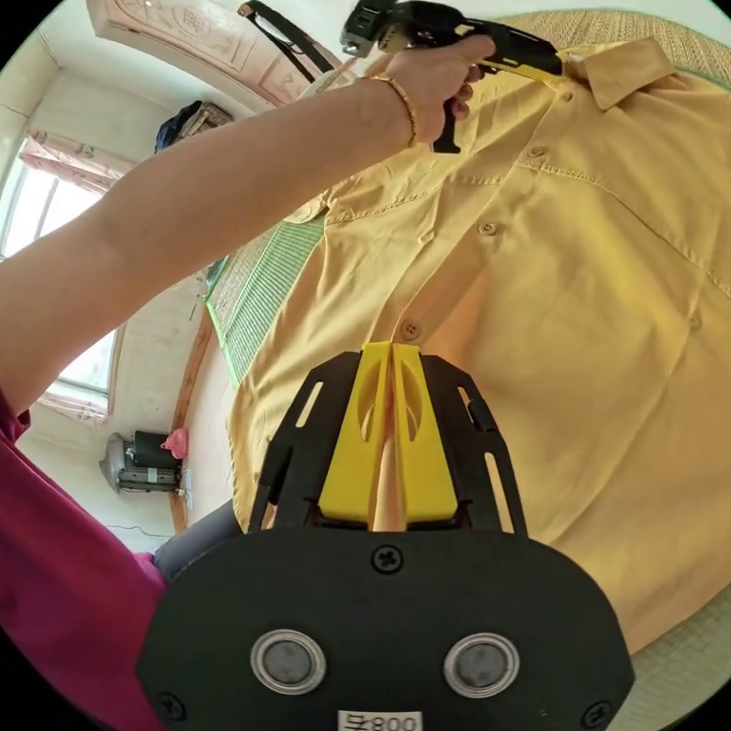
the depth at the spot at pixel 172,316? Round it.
About 110 inches.
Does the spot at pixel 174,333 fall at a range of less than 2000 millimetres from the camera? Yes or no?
no
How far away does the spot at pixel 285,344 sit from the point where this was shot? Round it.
Its depth is about 15 inches.
